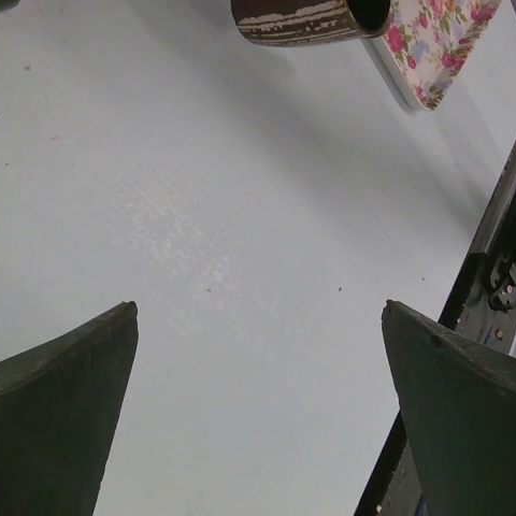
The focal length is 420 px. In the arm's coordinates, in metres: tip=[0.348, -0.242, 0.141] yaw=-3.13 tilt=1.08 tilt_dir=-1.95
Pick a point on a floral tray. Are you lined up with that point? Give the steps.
Floral tray: at (425, 47)
Spot straight below the gripper: (139, 303)
Offset right in the picture ≈ 0.296 m
Offset up in the picture ≈ 0.261 m
Picture right, in the arm's axes = (cos(yaw), sin(yaw)) = (cos(-3.13), sin(-3.13)) = (-1.000, -0.012)
Picture up, in the arm's axes = (-sin(yaw), cos(yaw)) = (0.012, -1.000)
Move = offset right × picture right + offset up × picture up = 0.296 × (-1.000, -0.012) + 0.261 × (0.012, -1.000) = (-0.293, -0.265) m
Target = tip + move = (0.348, -0.242) + (-0.293, -0.265) = (0.055, -0.507) m
Length of the move = √((-0.293)² + (-0.265)²) = 0.395 m
Lined up (within 0.02 m)? 0.395 ≥ 0.02, so no
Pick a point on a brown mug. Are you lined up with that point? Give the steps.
Brown mug: at (269, 22)
Spot straight below the gripper: (139, 303)
Offset right in the picture ≈ 0.067 m
Offset up in the picture ≈ 0.181 m
Picture right, in the arm's axes = (cos(yaw), sin(yaw)) = (cos(-3.13), sin(-3.13)) = (-1.000, -0.012)
Picture up, in the arm's axes = (-sin(yaw), cos(yaw)) = (0.012, -1.000)
Move = offset right × picture right + offset up × picture up = 0.067 × (-1.000, -0.012) + 0.181 × (0.012, -1.000) = (-0.065, -0.182) m
Target = tip + move = (0.348, -0.242) + (-0.065, -0.182) = (0.283, -0.424) m
Length of the move = √((-0.065)² + (-0.182)²) = 0.193 m
Lined up (within 0.02 m)? 0.193 ≥ 0.02, so no
